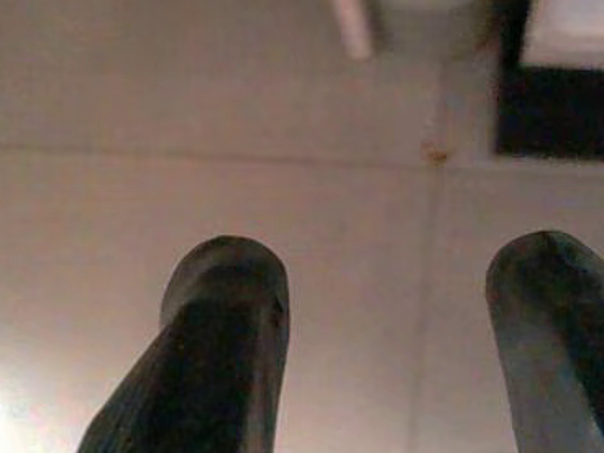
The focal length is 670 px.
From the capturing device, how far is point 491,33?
1.805 feet

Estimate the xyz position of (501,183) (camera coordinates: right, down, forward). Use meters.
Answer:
(0.168, -0.037, 0.551)

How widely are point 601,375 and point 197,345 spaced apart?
4.1 cm

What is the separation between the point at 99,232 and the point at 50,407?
0.540ft

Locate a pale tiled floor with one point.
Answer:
(143, 99)

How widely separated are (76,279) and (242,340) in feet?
1.952

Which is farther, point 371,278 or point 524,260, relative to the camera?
point 371,278

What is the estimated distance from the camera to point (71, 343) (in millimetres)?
616

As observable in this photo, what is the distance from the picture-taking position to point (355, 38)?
1.848ft

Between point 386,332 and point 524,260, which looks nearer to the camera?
point 524,260

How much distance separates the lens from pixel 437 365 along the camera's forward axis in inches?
20.94

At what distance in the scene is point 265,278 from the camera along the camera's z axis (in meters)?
0.091

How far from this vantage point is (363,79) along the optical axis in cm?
60.2

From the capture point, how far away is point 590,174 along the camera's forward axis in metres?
0.532

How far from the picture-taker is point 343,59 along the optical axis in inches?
24.06

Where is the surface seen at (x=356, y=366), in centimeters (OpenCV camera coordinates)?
(4.5, 11.6, 54.6)

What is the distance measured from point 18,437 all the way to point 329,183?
36.2 cm

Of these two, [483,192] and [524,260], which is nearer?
[524,260]
